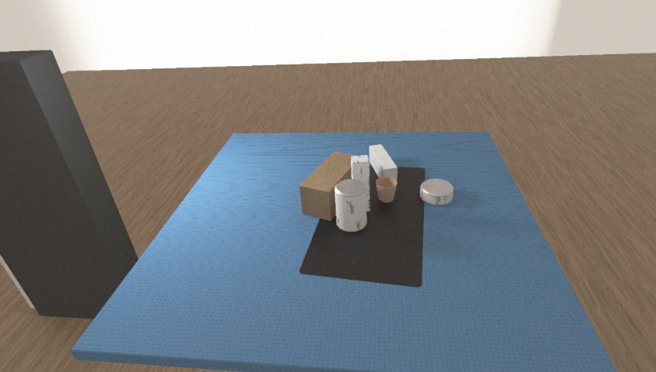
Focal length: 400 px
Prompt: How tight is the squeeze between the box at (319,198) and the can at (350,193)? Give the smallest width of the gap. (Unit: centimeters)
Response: 1.5

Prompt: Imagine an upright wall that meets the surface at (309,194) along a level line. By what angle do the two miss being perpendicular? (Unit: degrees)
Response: 90

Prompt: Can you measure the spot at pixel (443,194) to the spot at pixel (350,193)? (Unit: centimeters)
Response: 26.7

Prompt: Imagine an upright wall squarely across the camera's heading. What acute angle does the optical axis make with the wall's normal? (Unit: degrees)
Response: 32

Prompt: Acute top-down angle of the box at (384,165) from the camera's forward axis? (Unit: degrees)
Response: 8

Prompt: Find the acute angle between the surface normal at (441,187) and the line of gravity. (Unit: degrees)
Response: 0

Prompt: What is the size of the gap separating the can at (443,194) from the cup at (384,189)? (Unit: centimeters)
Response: 6.5

